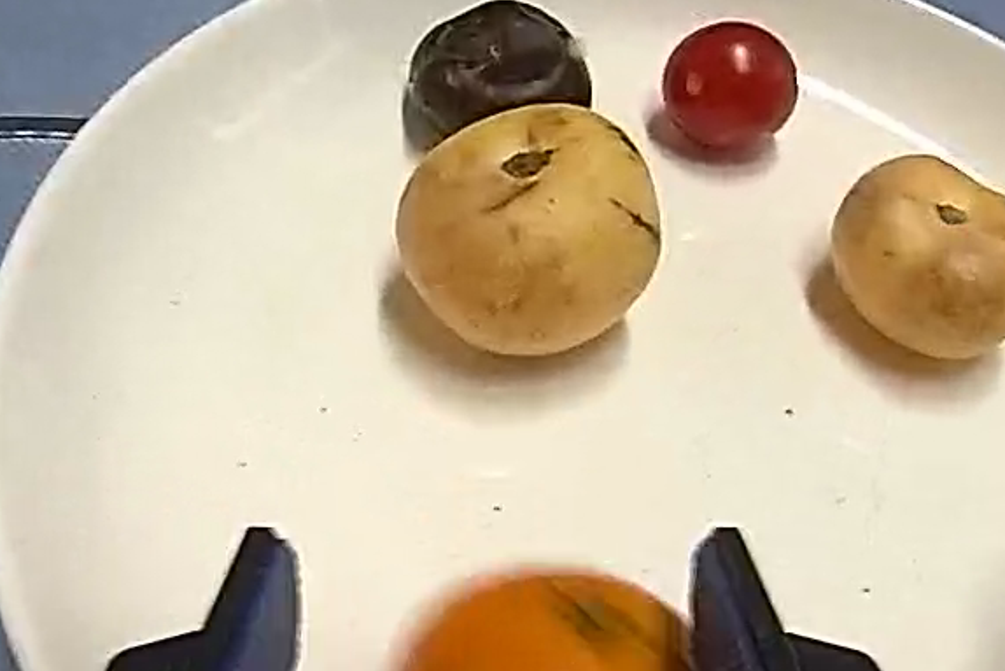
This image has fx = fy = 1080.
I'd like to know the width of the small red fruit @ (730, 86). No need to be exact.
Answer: 3 centimeters.
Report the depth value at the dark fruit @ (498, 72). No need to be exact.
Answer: 23 centimeters.
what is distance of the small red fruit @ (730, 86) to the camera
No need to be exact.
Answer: 23 centimeters.
